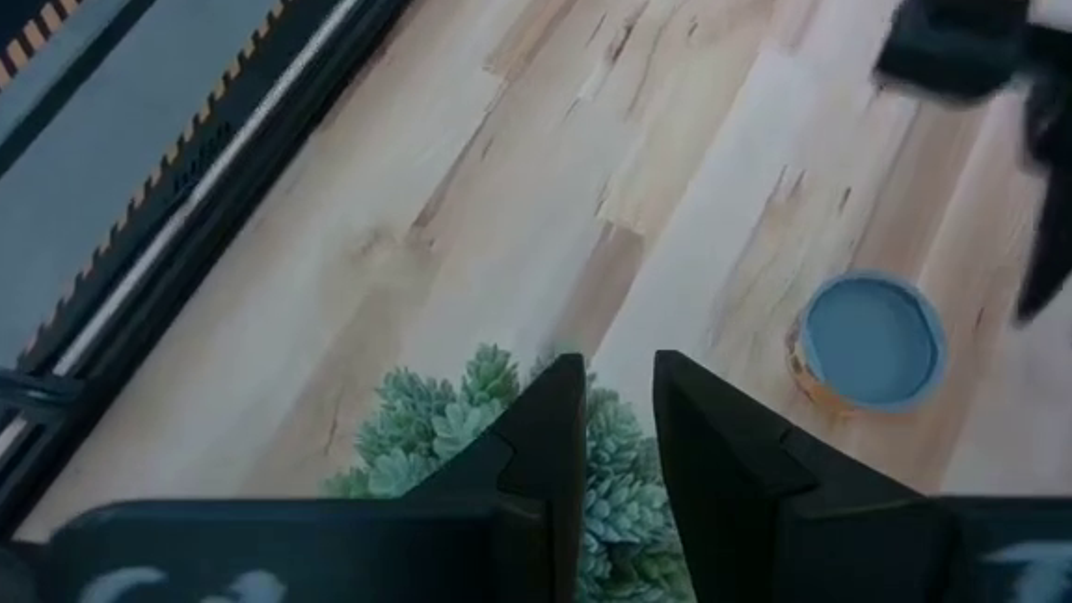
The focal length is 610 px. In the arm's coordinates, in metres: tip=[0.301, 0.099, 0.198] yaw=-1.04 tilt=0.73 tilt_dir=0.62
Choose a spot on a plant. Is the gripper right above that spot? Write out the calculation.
Plant: pixel (624, 535)
Going straight down, the gripper lands at: (617, 440)
Gap right in the picture ~ 0.002 m
Gap up in the picture ~ -0.029 m
Picture right, in the arm's axes = (cos(yaw), sin(yaw)) = (cos(-1.04), sin(-1.04)) = (0.506, -0.862)
Picture up, in the arm's axes = (-sin(yaw), cos(yaw)) = (0.862, 0.506)
Move = gap right * picture right + gap up * picture up = 0.002 * (0.506, -0.862) + (-0.029) * (0.862, 0.506) = (-0.024, -0.016) m
New position = tip + move = (0.301, 0.099) + (-0.024, -0.016) = (0.277, 0.083) m
Length of the move = sqrt((-0.024)**2 + (-0.016)**2) = 0.029 m
Lined up (within 0.02 m)? 0.029 >= 0.02, so no
